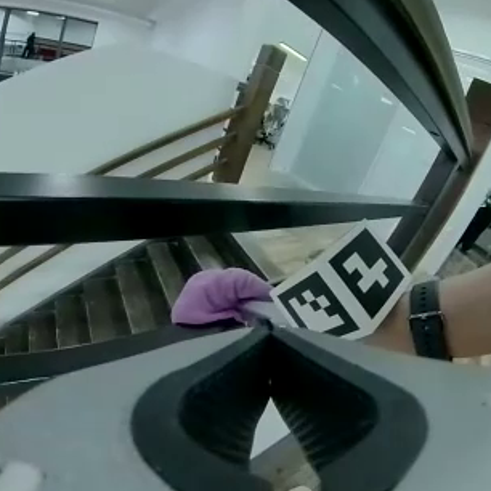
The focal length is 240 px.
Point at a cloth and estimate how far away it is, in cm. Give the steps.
Position in the image: (209, 297)
Opposite edges: (220, 270), (222, 320)
Span in pixels = sqrt((222 - 220)^2 + (320 - 270)^2) = 50 px
Physical span ≈ 6.3 cm
Depth = focal length * physical span / span in pixels = 240 * 6.3 / 50 = 30.2 cm
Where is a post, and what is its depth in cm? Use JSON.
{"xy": [252, 103], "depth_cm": 160.0}
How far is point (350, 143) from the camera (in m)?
3.03
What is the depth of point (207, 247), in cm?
163.7
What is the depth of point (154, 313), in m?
1.34
